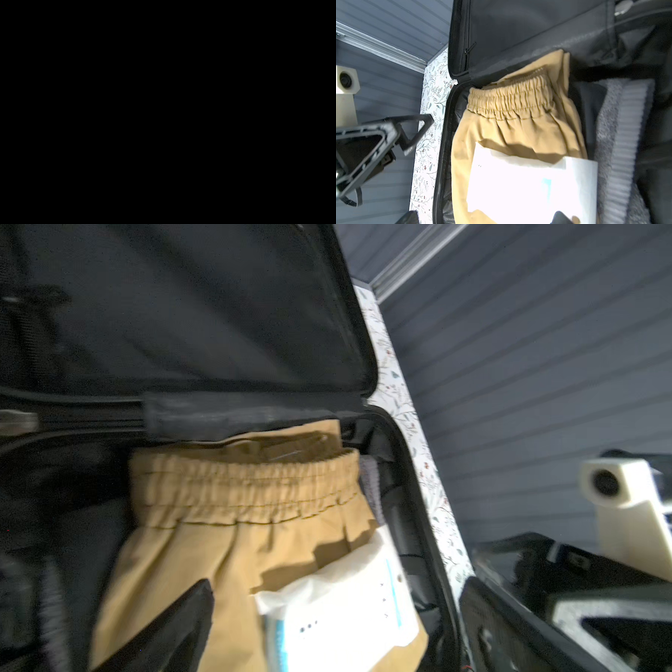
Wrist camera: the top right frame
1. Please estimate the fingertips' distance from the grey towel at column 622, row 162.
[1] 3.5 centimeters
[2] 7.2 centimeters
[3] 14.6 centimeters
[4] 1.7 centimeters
3
